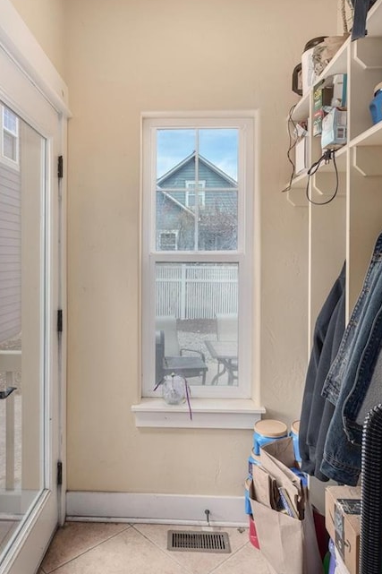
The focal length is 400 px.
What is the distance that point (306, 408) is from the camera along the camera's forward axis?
1.66 meters

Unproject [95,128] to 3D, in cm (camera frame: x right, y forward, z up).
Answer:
(-53, 209, 87)

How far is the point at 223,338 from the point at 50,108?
1504 mm

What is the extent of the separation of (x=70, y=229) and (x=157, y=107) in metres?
0.81

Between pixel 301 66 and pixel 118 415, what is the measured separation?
6.67 feet

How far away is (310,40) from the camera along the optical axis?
1846 mm

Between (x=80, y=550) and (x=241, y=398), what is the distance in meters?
1.08

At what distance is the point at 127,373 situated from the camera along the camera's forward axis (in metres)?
2.18

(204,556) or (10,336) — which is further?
(204,556)

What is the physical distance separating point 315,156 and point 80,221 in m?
1.23

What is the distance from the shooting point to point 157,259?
2223mm

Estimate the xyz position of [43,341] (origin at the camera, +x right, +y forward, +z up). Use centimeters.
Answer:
(-71, 188, -26)

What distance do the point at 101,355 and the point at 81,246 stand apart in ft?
1.99

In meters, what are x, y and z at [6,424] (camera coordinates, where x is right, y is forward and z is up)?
(-0.70, 1.51, -0.52)

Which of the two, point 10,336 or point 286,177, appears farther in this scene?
point 286,177

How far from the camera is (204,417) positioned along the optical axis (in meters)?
2.18

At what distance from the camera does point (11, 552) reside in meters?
1.55

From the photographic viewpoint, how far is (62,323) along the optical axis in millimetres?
2064

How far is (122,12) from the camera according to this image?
2024 mm

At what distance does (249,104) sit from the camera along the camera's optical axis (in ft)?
6.86

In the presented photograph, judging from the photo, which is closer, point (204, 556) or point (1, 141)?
point (1, 141)
